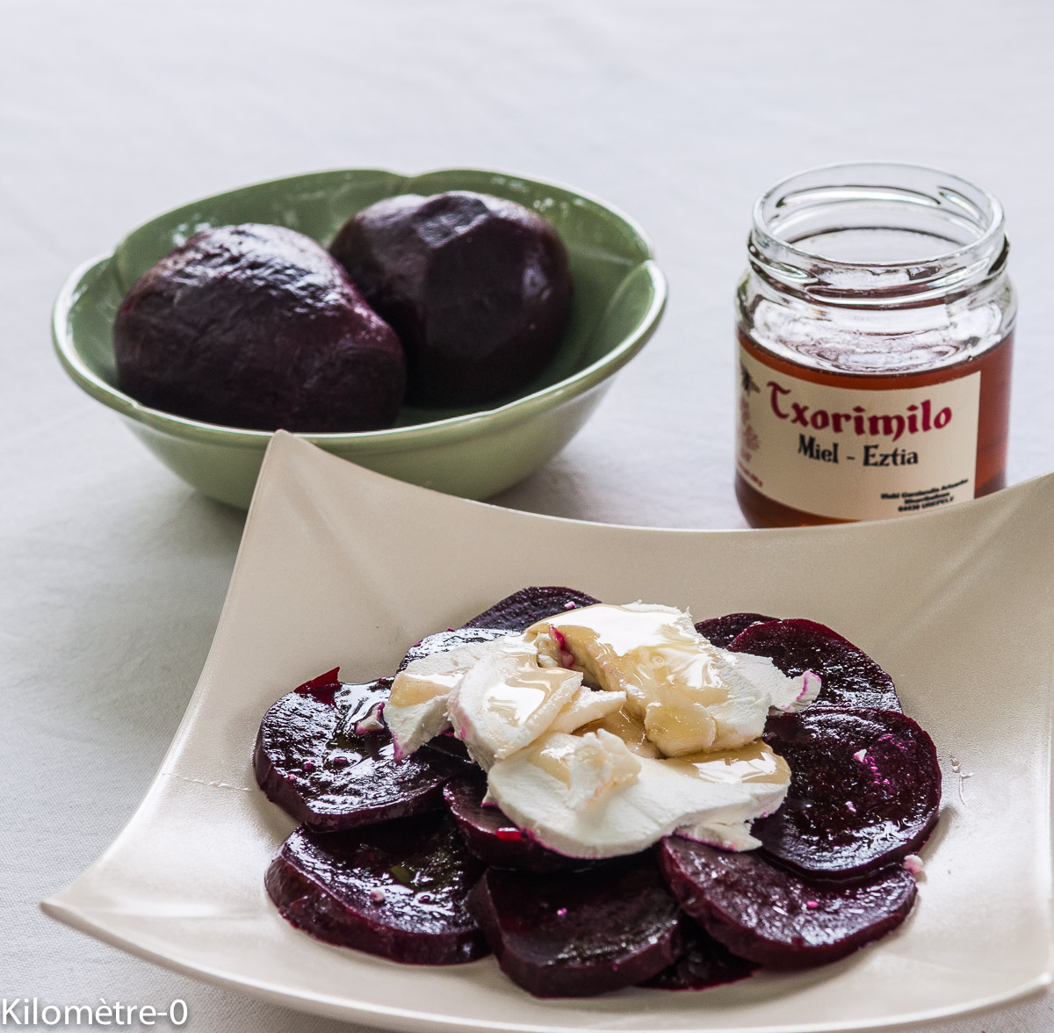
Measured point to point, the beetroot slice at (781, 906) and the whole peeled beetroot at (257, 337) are 22.3 centimeters apart.
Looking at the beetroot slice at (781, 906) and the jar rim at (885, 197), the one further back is the jar rim.
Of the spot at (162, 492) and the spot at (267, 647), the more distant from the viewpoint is the spot at (162, 492).
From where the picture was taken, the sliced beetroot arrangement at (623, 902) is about 40.1 centimeters away.
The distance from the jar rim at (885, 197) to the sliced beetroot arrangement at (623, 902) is 23.7 centimeters.
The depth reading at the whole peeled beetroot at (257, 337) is 54.2 centimeters.
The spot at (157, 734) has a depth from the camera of 50.1 centimeters.
